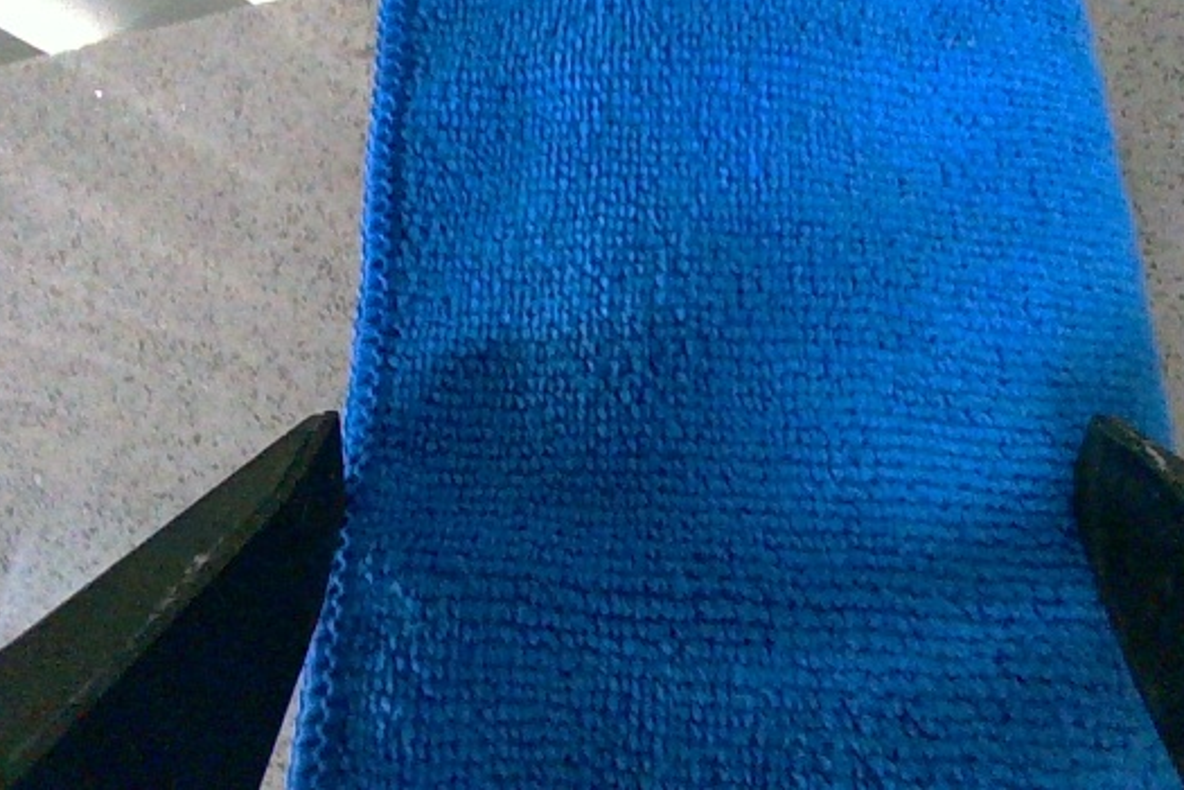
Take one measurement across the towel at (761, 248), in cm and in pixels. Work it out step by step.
Actual size ≈ 9.5 cm
Edge pixels: (366, 248), (1135, 248)
Apparent size = 1135 - 366 = 769 px
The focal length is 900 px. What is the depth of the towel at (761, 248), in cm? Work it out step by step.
Distance from the camera = focal length × actual size / apparent size = 900 × 9.5 / 769 = 11.1 cm
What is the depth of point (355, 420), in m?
0.102
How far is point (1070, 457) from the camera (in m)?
0.099
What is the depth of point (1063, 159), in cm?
11.6
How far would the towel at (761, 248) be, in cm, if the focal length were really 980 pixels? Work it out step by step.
Distance from the camera = focal length × actual size / apparent size = 980 × 9.5 / 769 = 12.1 cm
